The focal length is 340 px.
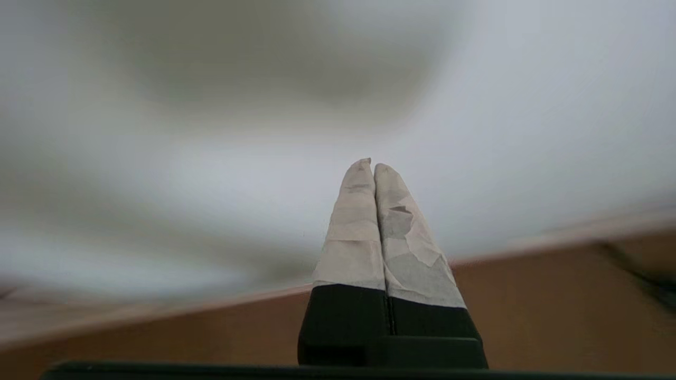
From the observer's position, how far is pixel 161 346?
0.76 metres

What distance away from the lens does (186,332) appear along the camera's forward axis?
78.4 cm

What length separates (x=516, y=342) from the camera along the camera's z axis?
0.96m

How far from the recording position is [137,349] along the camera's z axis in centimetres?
75.0

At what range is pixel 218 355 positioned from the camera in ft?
2.53

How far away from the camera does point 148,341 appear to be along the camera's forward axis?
76.2 centimetres

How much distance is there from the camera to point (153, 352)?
0.75 meters

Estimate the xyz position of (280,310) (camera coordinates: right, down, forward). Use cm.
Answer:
(-14.9, 29.6, 84.2)

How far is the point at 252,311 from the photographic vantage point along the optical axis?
829 millimetres

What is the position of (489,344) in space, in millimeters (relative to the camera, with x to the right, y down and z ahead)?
(411, 422, 927)

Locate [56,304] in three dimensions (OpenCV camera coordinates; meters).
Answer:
(-0.353, 0.141, 0.418)

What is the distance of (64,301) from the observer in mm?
412

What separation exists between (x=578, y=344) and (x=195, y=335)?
106.1 centimetres
